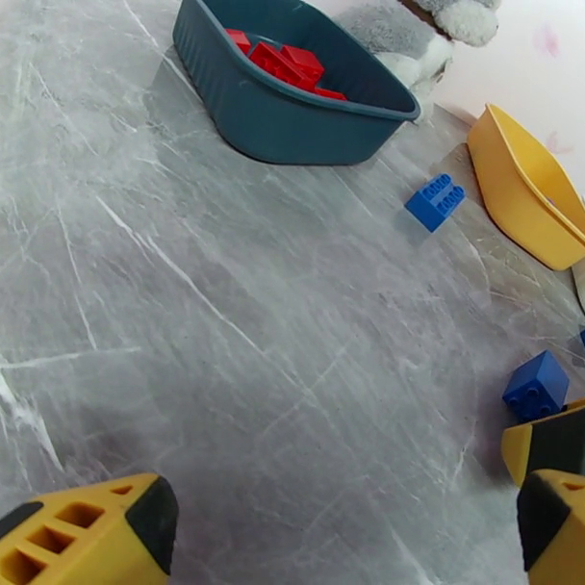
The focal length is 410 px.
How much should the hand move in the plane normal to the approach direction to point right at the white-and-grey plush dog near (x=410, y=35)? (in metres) right: 0.058 metres / up: 0.164 metres
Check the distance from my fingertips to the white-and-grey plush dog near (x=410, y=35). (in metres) roughly 0.385 metres
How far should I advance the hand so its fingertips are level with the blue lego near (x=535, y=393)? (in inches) roughly 5.0 inches
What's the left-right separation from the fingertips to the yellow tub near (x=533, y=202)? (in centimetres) right: 17.9 centimetres
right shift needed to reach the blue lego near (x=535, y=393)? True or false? true
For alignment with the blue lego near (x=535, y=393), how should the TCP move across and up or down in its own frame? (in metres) right: 0.119 metres / down: 0.078 metres
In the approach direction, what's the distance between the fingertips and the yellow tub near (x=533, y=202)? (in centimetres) roughly 30.2 centimetres
